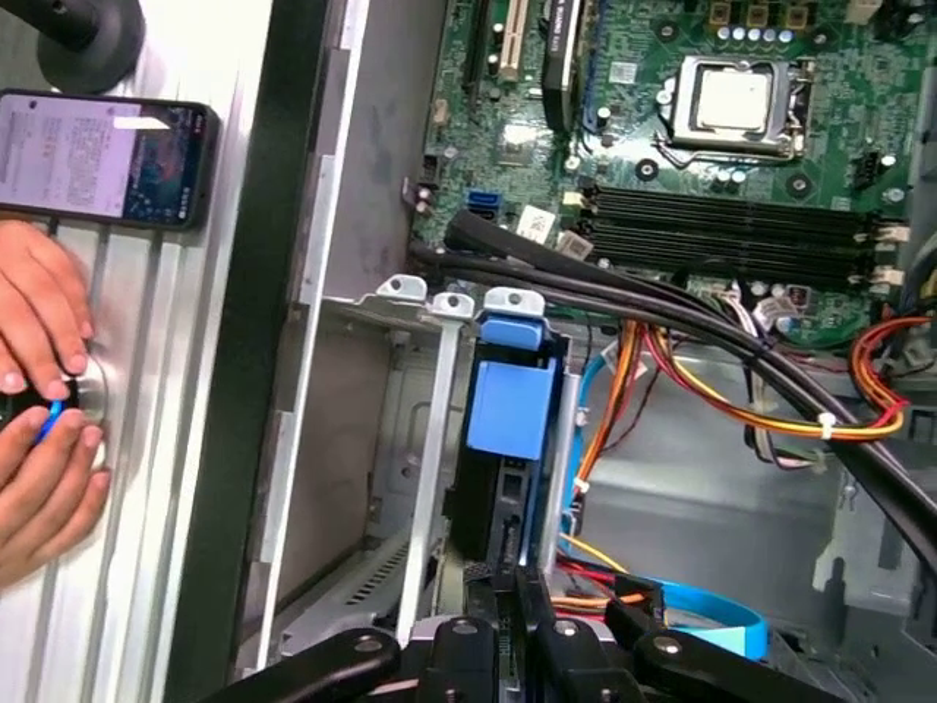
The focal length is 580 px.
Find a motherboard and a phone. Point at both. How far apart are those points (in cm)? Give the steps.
Motherboard: at (659, 138), depth ~ 30.2 cm
Phone: at (128, 161), depth ~ 36.2 cm
Offset in the image plane ~ 31.5 cm
Depth offset = 36.2 - 30.2 = 6.0 cm
Distance = sqrt(offset in the image plane**2 + depth offset**2) = sqrt(31.5**2 + 6.0**2) = 32.1 cm
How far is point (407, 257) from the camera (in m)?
0.322
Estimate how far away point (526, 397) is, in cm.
16.8
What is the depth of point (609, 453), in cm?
31.7
